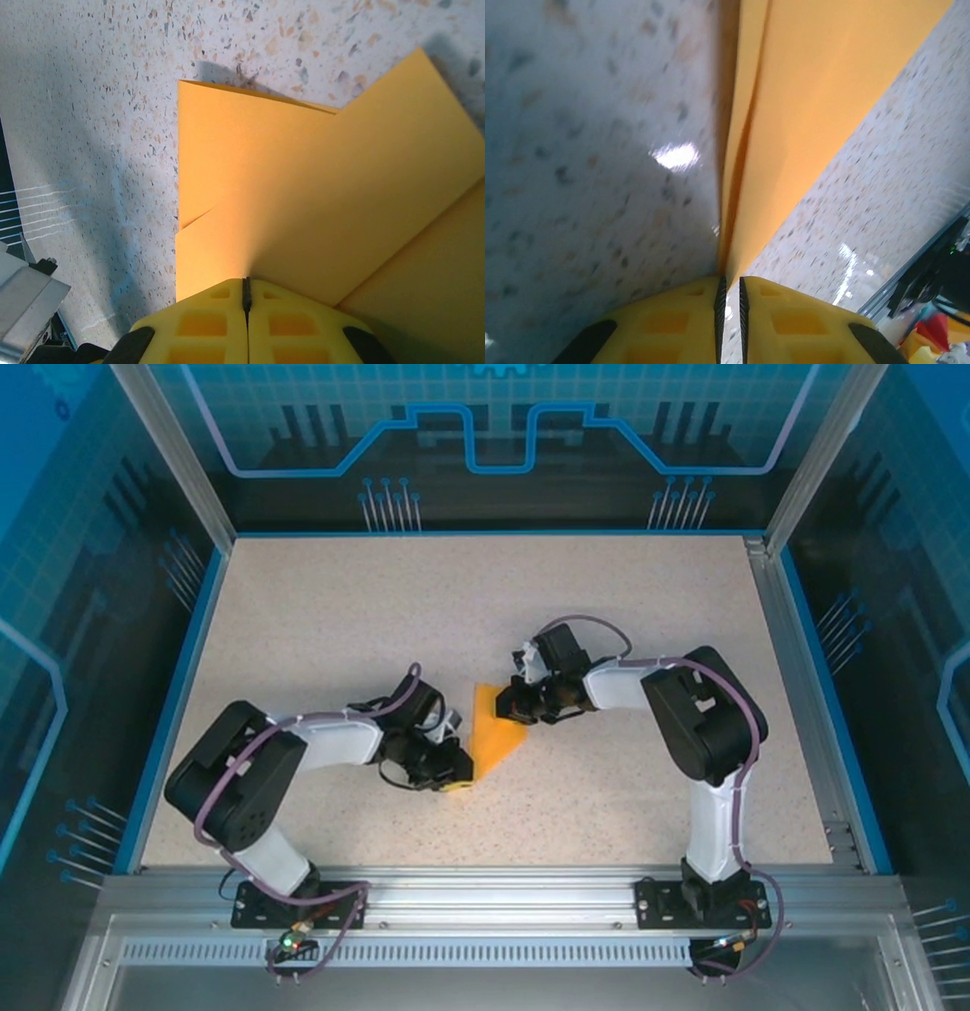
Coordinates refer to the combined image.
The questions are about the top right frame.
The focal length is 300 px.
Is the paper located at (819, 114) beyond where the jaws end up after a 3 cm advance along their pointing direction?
no

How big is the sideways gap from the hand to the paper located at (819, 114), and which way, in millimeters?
right: 25

